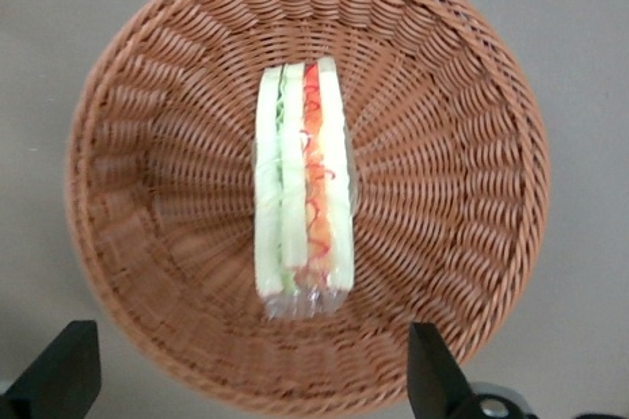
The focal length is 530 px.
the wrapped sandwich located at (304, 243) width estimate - 5 cm
